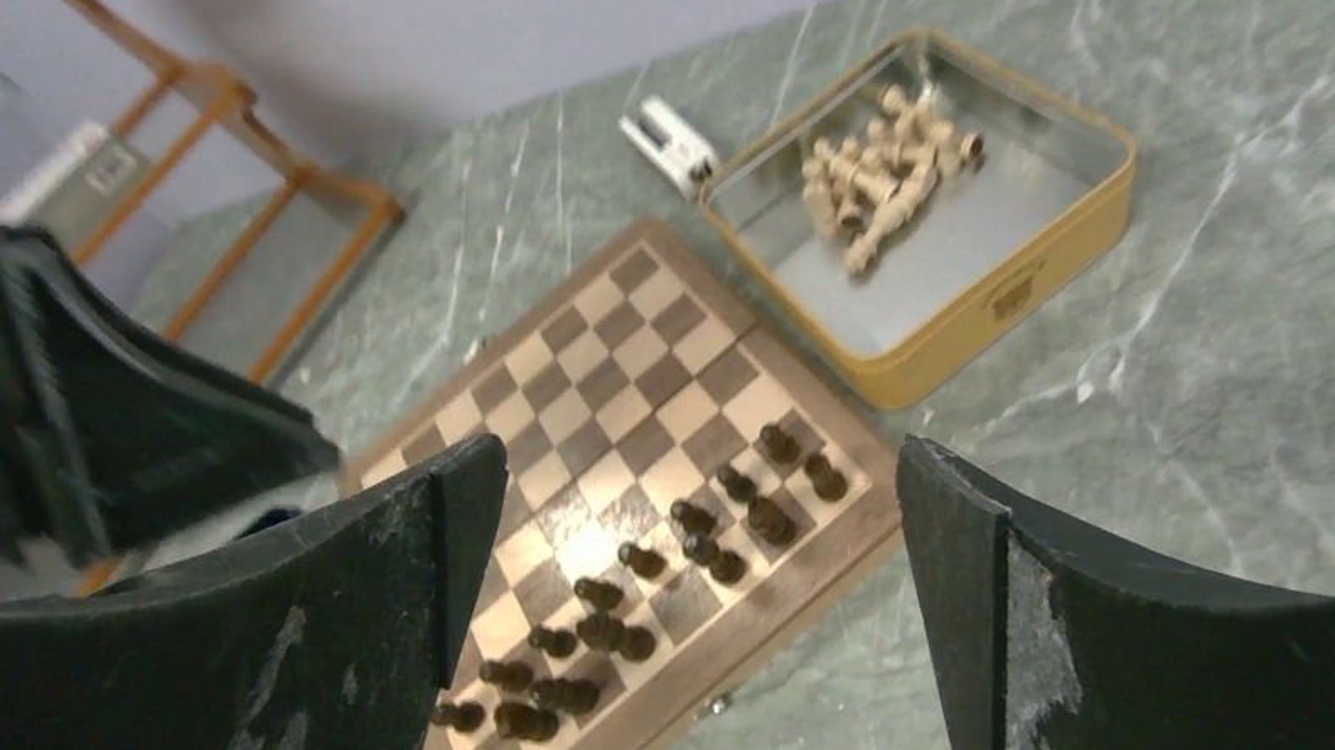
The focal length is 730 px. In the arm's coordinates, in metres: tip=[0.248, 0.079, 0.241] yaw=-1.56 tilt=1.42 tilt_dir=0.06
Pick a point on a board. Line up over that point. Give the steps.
Board: pixel (627, 390)
Where the gripper would land: (899, 650)
Offset right in the image ≈ -0.141 m
Offset up in the image ≈ 0.155 m
Image right, in the arm's axes = (cos(yaw), sin(yaw)) = (cos(-1.56), sin(-1.56)) = (0.011, -1.000)
Image up, in the arm's axes = (-sin(yaw), cos(yaw)) = (1.000, 0.011)
Move = offset right × image right + offset up × image up = -0.141 × (0.011, -1.000) + 0.155 × (1.000, 0.011) = (0.153, 0.143) m
Target = tip + move = (0.248, 0.079) + (0.153, 0.143) = (0.401, 0.222) m
Distance to move = √(0.153² + 0.143²) = 0.209 m
Already lined up (within 0.02 m)? 0.209 ≥ 0.02, so no
